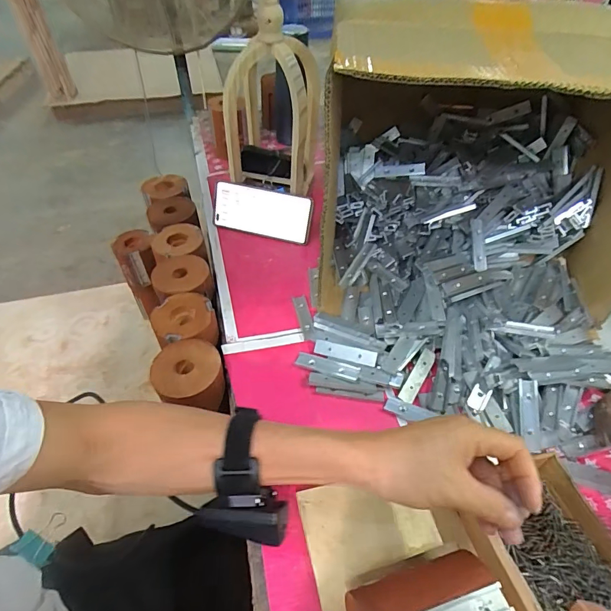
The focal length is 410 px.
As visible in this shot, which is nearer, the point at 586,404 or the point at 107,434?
the point at 107,434

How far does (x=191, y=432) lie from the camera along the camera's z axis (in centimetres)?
32.0

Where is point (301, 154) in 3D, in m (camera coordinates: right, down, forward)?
(-0.007, -0.235, 0.634)

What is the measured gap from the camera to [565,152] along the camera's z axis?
637mm

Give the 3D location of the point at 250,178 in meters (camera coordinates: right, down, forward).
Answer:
(-0.098, -0.226, 0.725)

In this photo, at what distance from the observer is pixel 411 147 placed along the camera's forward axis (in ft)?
2.190

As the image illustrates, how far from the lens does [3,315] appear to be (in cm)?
89.7

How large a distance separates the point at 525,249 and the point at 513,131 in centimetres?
20.6

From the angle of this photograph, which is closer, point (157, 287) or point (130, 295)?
point (157, 287)

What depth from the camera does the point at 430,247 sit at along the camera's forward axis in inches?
24.62

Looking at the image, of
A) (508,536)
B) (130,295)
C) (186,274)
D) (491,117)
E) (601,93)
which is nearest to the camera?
(508,536)

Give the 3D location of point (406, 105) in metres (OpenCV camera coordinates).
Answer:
(0.166, -0.327, 0.667)

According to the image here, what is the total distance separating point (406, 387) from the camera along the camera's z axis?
479mm

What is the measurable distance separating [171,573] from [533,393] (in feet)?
1.489

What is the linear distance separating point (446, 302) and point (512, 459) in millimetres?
296

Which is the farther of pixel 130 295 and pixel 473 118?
pixel 130 295

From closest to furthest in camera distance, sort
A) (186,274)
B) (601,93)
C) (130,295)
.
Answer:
(601,93), (186,274), (130,295)

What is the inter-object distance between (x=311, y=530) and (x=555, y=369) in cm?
33.0

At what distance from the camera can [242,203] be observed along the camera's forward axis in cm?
66.3

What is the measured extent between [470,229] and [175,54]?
1106 millimetres

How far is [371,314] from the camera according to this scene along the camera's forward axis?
1.763 ft

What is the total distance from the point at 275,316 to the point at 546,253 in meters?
0.416

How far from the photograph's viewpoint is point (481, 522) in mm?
293
